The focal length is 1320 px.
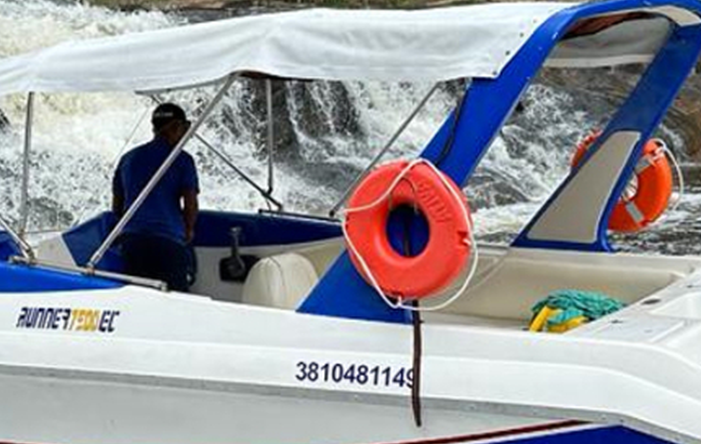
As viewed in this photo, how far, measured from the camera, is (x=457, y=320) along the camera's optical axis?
6.33m

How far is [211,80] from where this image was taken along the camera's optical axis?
200 inches

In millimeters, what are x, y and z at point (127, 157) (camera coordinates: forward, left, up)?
(6326, 1072, 310)

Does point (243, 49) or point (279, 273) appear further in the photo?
point (279, 273)

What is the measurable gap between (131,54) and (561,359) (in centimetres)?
212

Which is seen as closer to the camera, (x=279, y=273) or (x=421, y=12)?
(x=421, y=12)

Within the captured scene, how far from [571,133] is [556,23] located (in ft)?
42.9

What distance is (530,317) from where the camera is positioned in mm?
6277

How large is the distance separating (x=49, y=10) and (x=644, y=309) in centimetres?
1379

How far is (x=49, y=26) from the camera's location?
16.7 metres

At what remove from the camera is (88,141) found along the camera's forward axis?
540 inches

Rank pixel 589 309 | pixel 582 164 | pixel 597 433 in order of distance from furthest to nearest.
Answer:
pixel 582 164, pixel 589 309, pixel 597 433

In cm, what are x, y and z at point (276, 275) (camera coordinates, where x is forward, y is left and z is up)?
(602, 34, -24)

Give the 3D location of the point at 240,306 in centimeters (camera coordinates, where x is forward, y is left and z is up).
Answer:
(502, 42, -32)

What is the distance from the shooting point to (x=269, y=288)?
19.7 ft

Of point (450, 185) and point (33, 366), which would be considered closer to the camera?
point (450, 185)

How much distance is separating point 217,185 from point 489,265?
23.7 feet

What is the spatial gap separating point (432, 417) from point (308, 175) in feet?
32.2

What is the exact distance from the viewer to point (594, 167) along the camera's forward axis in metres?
6.27

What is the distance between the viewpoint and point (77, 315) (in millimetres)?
5360

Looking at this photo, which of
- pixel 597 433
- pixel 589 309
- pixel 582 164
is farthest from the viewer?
pixel 582 164

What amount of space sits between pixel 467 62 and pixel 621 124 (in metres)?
1.74

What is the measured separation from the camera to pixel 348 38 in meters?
4.84
